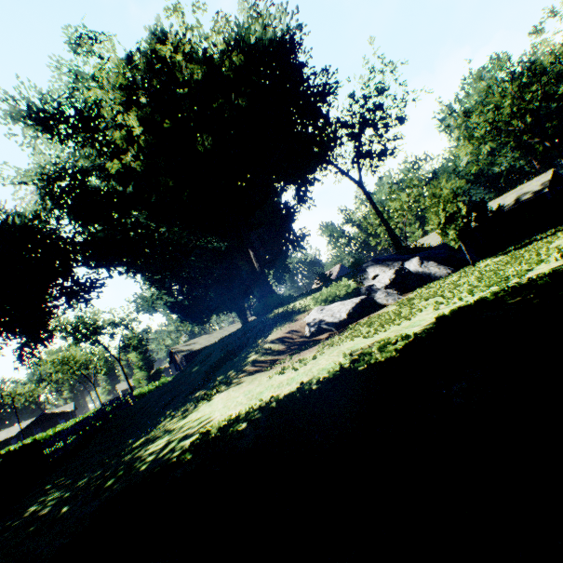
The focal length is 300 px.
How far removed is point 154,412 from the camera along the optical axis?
53.9ft

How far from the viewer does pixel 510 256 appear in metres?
11.9

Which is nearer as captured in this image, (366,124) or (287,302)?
(287,302)

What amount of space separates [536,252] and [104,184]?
31256mm

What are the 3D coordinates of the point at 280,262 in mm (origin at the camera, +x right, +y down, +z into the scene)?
(-86, -3248, 53080)

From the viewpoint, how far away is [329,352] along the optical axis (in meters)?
7.82

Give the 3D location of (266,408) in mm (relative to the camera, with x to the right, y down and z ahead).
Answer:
(-265, 2339, 5413)

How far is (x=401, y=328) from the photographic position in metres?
6.72

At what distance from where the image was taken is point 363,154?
29636mm

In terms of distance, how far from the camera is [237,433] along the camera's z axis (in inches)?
204

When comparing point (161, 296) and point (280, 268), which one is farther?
point (280, 268)

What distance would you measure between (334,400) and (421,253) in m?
19.5

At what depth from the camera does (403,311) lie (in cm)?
920

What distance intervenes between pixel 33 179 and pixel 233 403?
27623 millimetres

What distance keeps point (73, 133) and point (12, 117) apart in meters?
5.10

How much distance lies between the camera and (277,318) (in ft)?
60.4

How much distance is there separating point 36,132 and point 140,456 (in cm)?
3381

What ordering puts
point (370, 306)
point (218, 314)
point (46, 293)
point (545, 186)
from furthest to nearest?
point (218, 314) → point (545, 186) → point (46, 293) → point (370, 306)

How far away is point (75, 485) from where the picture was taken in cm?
921

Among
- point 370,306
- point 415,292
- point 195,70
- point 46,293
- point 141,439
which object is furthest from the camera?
point 46,293

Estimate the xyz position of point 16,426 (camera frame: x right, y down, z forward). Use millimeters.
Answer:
(-69847, 38399, 79188)

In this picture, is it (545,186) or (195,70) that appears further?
(545,186)

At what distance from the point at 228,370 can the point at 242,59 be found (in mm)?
22668
